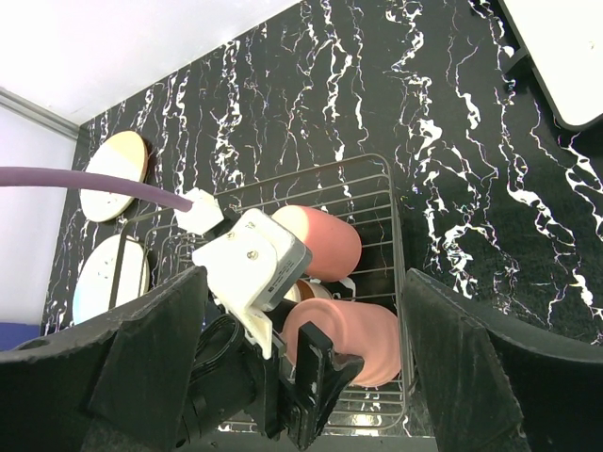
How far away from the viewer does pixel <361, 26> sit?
~57.6 cm.
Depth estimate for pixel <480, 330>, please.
~8.4 cm.
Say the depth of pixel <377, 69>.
~53.7 cm.
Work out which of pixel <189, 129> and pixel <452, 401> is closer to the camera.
Pixel <452, 401>.
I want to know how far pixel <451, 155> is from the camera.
~44.5 cm.
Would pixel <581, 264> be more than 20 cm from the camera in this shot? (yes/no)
Yes.
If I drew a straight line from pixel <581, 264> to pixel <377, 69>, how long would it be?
~36.4 cm.
